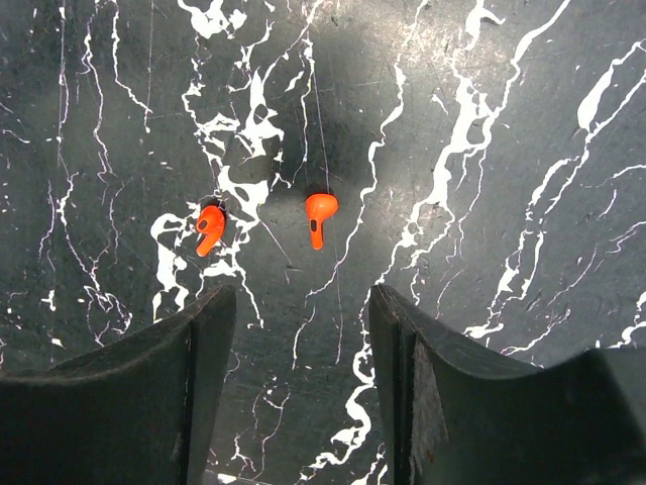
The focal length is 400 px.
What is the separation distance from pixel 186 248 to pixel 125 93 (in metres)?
0.086

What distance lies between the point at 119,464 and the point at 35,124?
0.202m

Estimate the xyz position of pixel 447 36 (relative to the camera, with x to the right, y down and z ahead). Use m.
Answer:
(0.056, -0.094, 0.176)

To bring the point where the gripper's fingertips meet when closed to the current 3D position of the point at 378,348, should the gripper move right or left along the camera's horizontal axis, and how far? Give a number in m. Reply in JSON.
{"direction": "right", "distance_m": 0.026}

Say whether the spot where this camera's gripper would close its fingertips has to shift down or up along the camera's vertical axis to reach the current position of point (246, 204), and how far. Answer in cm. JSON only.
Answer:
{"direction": "up", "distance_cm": 3.9}

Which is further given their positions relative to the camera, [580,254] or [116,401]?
[580,254]

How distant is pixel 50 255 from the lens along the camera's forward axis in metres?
0.233

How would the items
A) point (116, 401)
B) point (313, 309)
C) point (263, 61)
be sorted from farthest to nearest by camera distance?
point (313, 309)
point (263, 61)
point (116, 401)

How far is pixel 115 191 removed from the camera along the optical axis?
21.4 centimetres

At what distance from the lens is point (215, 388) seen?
0.371ft

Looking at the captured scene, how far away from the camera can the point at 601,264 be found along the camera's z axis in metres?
0.225

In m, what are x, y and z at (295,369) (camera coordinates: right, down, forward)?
(-0.019, 0.083, 0.267)

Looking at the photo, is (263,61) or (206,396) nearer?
(206,396)

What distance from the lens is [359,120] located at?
19.4cm

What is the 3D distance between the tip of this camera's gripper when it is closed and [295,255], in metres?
0.080

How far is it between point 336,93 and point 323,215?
0.060 metres

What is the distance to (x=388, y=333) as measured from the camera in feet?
0.359

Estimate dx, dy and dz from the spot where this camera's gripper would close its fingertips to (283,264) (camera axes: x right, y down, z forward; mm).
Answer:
(-16, -6, 82)

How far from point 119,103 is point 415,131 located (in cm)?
14.6

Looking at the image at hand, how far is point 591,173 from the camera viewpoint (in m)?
0.202

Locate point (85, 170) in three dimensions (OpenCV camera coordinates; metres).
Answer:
(-0.127, -0.040, 0.209)

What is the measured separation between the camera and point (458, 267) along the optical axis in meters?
0.228

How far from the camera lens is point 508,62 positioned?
180 millimetres

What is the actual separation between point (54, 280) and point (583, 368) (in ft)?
0.917

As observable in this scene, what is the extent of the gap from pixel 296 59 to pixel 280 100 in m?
0.020

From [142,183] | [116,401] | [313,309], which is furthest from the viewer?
[313,309]

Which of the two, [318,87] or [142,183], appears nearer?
[318,87]
